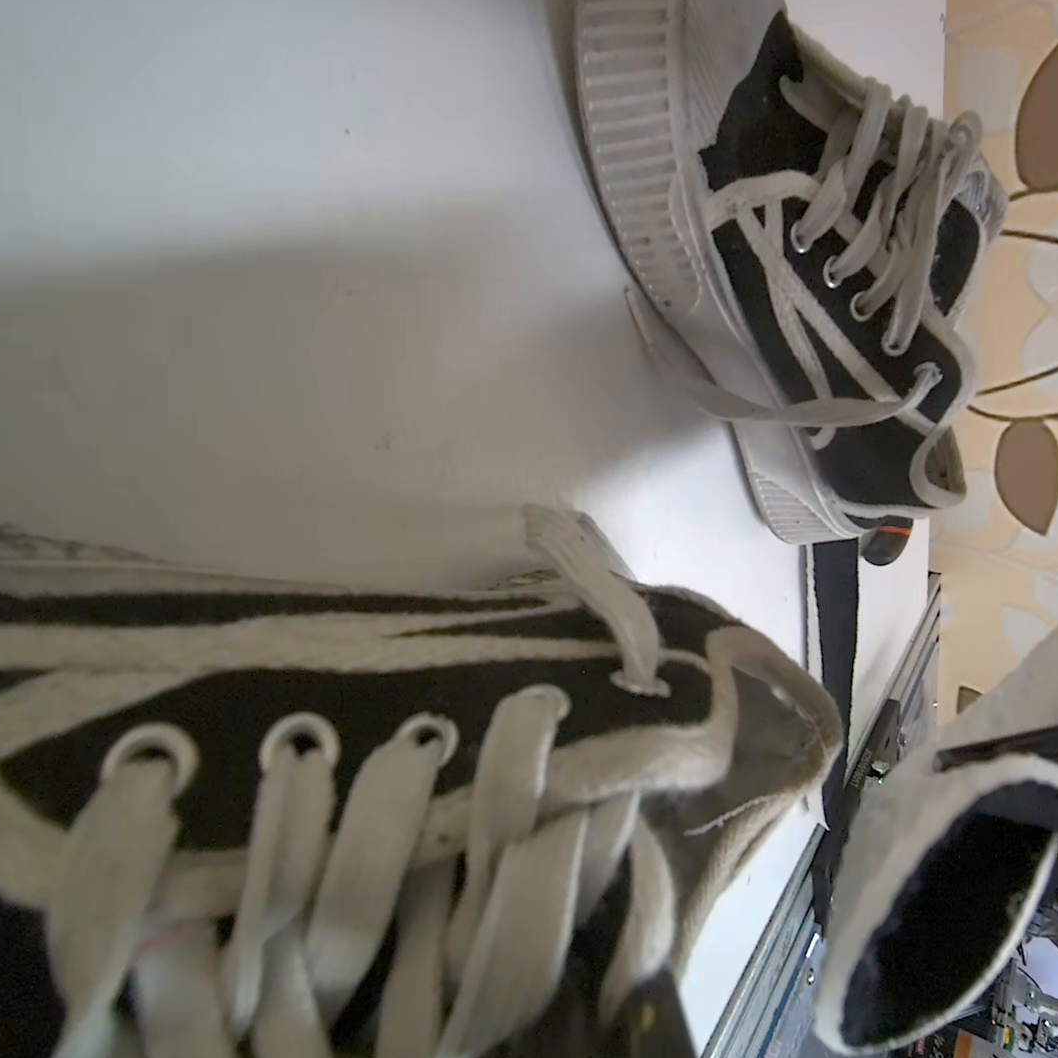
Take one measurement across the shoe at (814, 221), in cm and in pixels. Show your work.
Physical size ≈ 12.5 cm
Edge pixels: (635, 276), (987, 170)
Size in pixels = √((987 - 635)² + (276 - 170)²) = 368 px
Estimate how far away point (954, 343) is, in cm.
20.4
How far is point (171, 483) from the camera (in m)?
0.112
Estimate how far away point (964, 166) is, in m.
0.205
